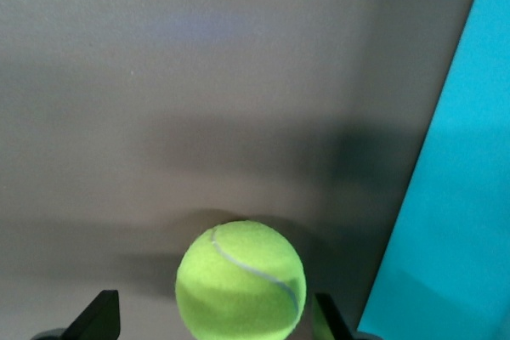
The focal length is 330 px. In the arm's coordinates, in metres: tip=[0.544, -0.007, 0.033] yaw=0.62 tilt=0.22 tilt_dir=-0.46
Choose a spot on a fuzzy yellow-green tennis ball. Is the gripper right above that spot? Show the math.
Fuzzy yellow-green tennis ball: pixel (240, 282)
Going straight down, the gripper lands at: (218, 299)
Error right in the image ~ 0.010 m
Error up in the image ~ 0.019 m
Image right, in the arm's axes = (cos(yaw), sin(yaw)) = (cos(0.62), sin(0.62)) = (0.814, 0.581)
Image up, in the arm's axes = (-sin(yaw), cos(yaw)) = (-0.581, 0.814)
Move = error right * image right + error up * image up = 0.010 * (0.814, 0.581) + 0.019 * (-0.581, 0.814) = (-0.003, 0.021) m
Target = tip + move = (0.544, -0.007) + (-0.003, 0.021) = (0.541, 0.014) m
Length of the move = sqrt((-0.003)**2 + 0.021**2) = 0.021 m
Lined up (within 0.02 m)? 0.021 >= 0.02, so no
